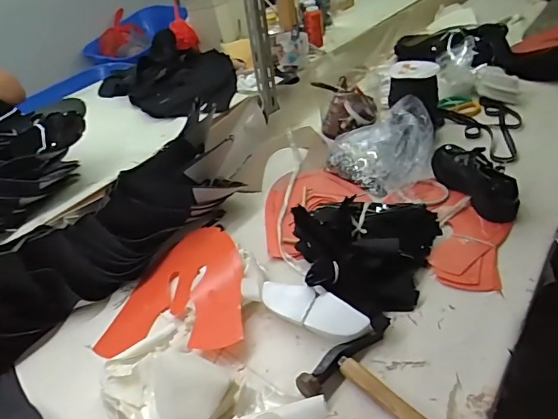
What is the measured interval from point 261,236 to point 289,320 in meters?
0.209

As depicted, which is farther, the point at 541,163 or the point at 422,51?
the point at 422,51

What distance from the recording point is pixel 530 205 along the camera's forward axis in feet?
2.564

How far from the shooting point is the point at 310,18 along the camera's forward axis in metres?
1.260

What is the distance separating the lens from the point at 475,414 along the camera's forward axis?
1.712 ft

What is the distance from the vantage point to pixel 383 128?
0.879 meters

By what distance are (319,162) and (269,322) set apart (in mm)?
409

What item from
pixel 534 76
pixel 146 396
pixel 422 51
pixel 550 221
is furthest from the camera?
pixel 422 51

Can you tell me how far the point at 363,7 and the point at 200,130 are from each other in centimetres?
100.2

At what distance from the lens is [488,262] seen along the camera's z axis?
27.52 inches

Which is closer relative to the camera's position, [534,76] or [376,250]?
[376,250]

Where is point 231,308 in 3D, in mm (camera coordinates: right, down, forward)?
(-71, 148, 667)

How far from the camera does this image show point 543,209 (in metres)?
0.760

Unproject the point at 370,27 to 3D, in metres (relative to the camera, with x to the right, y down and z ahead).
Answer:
(0.282, -0.565, 1.412)

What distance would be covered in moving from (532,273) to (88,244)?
26.99 inches

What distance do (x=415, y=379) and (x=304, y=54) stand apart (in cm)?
84.6

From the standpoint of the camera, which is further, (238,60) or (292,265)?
(238,60)

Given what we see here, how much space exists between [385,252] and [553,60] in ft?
2.671

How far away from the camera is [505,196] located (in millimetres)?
758

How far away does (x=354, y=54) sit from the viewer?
53.49 inches

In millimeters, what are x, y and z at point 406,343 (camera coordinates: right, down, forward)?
(173, 183, 612)

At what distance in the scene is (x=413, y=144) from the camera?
837 mm

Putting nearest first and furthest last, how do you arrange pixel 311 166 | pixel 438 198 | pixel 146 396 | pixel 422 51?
pixel 146 396, pixel 438 198, pixel 311 166, pixel 422 51
